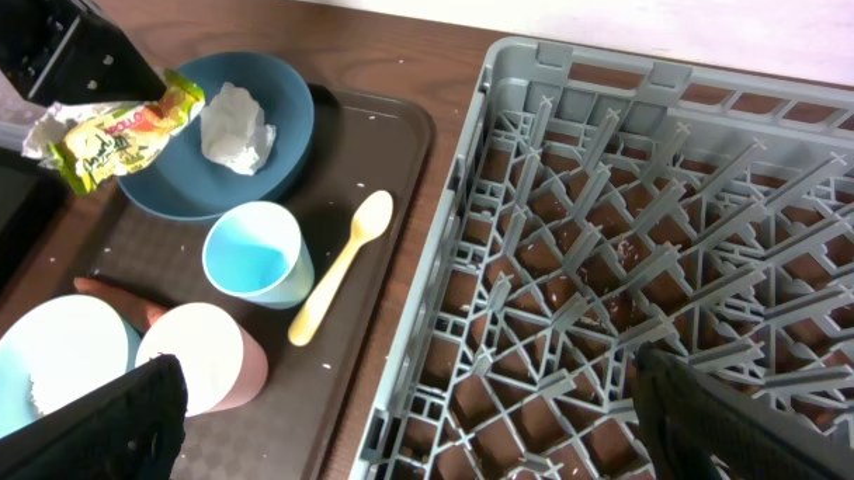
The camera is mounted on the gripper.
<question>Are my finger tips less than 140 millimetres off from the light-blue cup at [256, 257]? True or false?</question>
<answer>false</answer>
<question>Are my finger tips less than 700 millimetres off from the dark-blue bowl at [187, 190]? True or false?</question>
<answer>true</answer>
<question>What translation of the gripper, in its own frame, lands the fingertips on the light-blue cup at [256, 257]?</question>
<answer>left: 124 millimetres, down: 116 millimetres, forward: 269 millimetres</answer>
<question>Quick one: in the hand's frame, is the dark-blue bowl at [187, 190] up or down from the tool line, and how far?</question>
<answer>down: 90 millimetres</answer>
